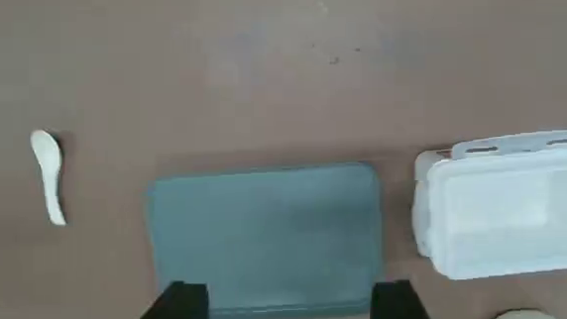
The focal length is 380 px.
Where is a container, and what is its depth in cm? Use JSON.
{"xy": [528, 201], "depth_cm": 57.6}
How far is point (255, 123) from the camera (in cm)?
56.3
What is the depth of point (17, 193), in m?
0.587
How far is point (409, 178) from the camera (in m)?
0.578
